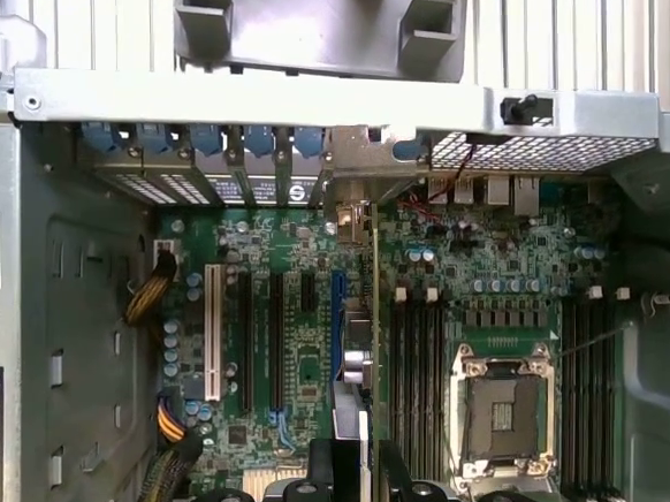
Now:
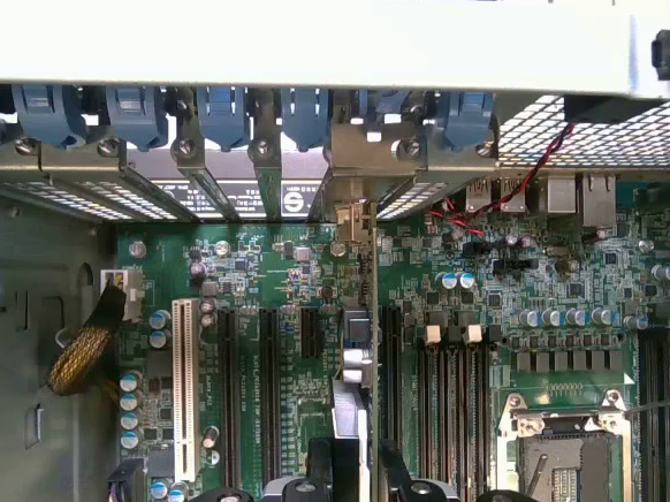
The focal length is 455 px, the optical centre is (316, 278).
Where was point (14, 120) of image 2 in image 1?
[126, 136]
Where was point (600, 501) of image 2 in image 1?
[529, 428]
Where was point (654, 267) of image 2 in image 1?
[575, 249]
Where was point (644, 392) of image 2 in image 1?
[565, 345]
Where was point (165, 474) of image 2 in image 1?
[196, 397]
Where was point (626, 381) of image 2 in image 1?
[552, 337]
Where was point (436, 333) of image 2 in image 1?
[403, 293]
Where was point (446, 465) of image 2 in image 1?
[410, 398]
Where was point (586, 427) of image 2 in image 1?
[519, 371]
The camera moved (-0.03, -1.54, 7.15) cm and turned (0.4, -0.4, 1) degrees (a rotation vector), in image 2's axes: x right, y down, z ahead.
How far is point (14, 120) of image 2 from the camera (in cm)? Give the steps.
Same point in image 1: (126, 136)
Lens distortion: small
Corrected for the turn = (126, 136) rotated by (-0.4, 0.4, -1) degrees = (128, 143)
Parallax in x = 128 − 14 = 114 px
Pixels from centre = 128 − 316 = -188 px
Depth = (focal length × move right − pixels from centre × move ahead) / parallax = (455 × (-0.03) − (-188) × 7.15) / 114 = (-13.65 − (-1344.2)) / 114 = 1330.55 / 114 = 11.7 cm
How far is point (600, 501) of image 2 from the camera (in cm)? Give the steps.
Same point in image 1: (529, 428)
Lens distortion: small
Corrected for the turn = (529, 428) rotated by (-0.4, 0.4, -1) degrees = (536, 428)
Parallax in y = 428 − 501 = -73 px
Pixels from centre = 428 − 278 = 150 px
Depth = (focal length × move down − pixels from centre × move ahead) / parallax = (455 × (-1.54) − 150 × 7.15) / (-73) = (-700.7 − 1072.5) / (-73) = -1773.2 / (-73) = 24.3 cm
